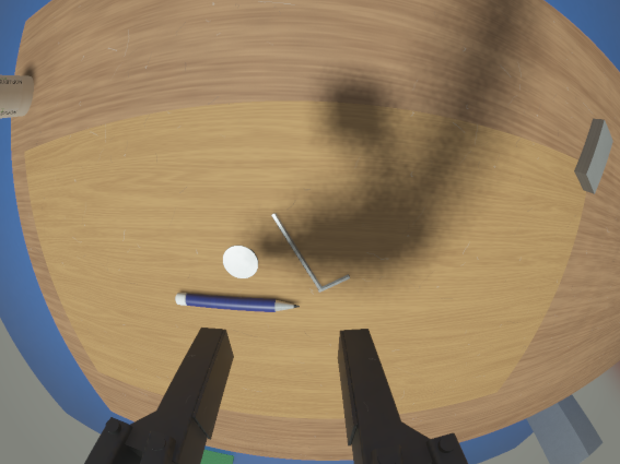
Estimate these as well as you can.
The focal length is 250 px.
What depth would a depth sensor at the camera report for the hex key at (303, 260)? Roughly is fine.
163 millimetres
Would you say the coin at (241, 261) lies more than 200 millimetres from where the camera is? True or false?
False
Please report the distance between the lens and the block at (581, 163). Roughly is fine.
128 millimetres
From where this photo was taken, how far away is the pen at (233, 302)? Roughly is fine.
169 millimetres
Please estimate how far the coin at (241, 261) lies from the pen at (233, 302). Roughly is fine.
32 millimetres
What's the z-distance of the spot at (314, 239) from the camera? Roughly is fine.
161 millimetres
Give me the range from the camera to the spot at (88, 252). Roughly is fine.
168 millimetres
